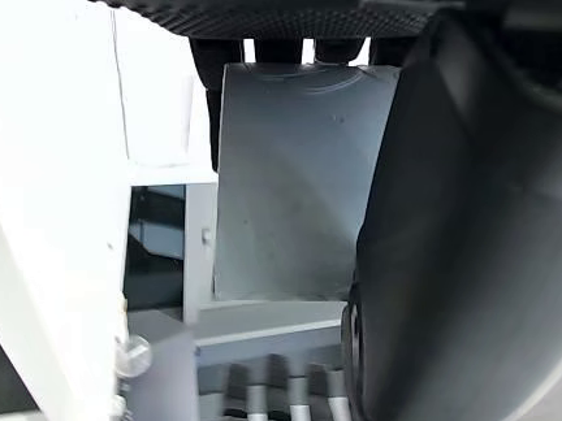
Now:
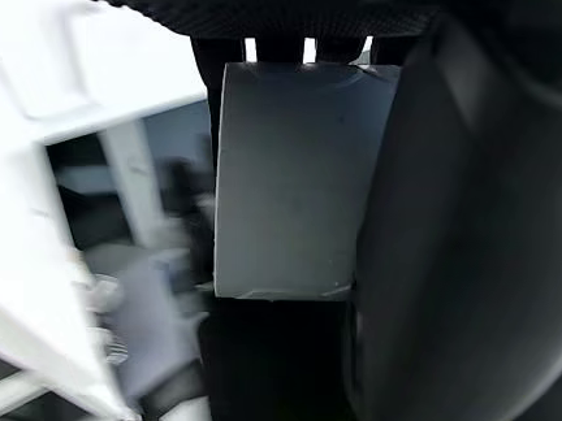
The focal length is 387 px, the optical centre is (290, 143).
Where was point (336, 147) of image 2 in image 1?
moved
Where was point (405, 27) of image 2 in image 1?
on the gripper
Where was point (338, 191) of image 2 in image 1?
moved
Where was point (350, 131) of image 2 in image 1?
moved
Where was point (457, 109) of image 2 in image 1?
on the gripper
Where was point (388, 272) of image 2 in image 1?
on the gripper
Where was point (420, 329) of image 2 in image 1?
on the gripper
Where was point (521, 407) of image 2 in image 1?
on the gripper
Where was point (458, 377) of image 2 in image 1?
on the gripper
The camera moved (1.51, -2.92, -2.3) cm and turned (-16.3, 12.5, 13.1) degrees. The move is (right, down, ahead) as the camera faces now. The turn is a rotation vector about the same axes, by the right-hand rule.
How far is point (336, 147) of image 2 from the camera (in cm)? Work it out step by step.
Match in image 1: it moved, so can't triangulate
Depth by eye: about 8.9 cm
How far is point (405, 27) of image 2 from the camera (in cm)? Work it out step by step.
Match in image 1: it moves with the camera, so can't triangulate
Depth by eye: about 7.0 cm
